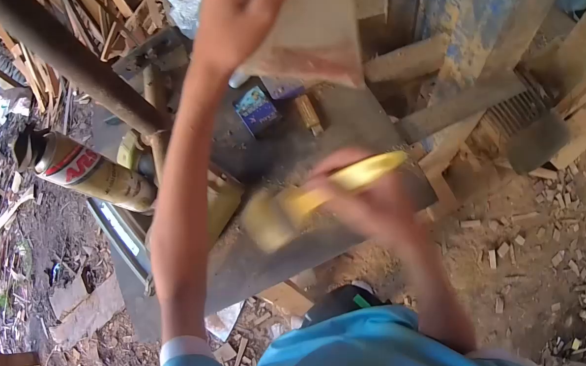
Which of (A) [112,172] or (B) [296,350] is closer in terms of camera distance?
(B) [296,350]

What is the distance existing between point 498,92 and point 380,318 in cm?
47.8

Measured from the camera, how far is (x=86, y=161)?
1.175 ft

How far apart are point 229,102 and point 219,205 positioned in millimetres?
230

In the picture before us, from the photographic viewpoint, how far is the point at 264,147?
52.9 centimetres

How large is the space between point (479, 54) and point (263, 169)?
439 millimetres

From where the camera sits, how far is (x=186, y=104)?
0.216 meters

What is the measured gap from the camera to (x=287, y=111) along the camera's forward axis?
534 millimetres

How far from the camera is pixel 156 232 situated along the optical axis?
250 millimetres

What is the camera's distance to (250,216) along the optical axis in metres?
0.341

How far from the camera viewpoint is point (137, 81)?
424mm

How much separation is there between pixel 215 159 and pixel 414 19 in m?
0.582

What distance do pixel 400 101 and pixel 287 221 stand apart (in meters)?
0.757

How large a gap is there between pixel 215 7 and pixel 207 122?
91 mm

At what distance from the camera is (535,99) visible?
0.613 metres

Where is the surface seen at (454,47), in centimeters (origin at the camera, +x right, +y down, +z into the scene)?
(30.9, -27.5, 49.1)

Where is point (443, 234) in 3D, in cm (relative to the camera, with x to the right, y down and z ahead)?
(64.9, 21.5, 117.8)

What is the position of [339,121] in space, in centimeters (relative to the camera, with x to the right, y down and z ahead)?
(8.0, -10.9, 52.0)

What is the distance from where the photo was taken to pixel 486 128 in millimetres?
781
